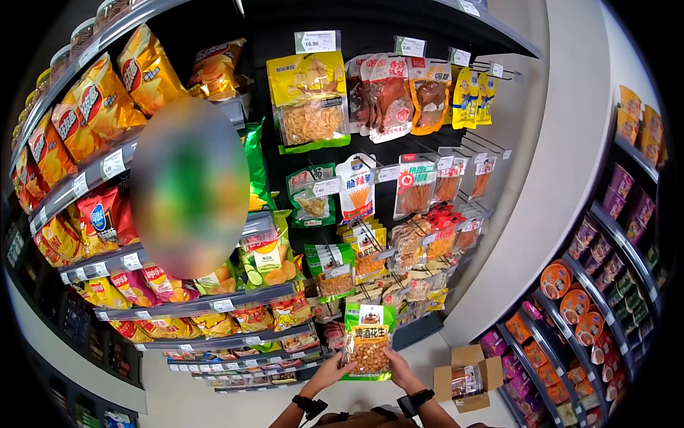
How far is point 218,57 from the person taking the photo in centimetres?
31.5

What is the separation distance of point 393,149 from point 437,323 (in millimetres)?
1267

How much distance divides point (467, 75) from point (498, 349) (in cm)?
163.9

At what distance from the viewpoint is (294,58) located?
0.40m

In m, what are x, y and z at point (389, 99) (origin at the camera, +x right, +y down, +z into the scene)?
(0.124, -0.277, 0.474)

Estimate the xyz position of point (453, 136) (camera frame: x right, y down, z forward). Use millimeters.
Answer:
(513, -341, 844)

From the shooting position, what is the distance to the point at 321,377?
451 millimetres

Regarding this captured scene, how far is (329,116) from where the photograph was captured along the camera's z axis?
481 millimetres

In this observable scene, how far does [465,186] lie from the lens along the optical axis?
79.6 cm

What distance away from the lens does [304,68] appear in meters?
0.41

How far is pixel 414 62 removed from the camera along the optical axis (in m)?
0.48

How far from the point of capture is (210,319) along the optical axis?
1.906 ft

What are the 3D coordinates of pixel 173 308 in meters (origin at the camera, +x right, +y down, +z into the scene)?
(-0.486, 0.282, 0.471)

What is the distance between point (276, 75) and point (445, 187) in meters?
0.70

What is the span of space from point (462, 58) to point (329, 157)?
1.687ft

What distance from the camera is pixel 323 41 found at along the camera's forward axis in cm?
29.5

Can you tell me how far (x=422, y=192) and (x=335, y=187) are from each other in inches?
15.33
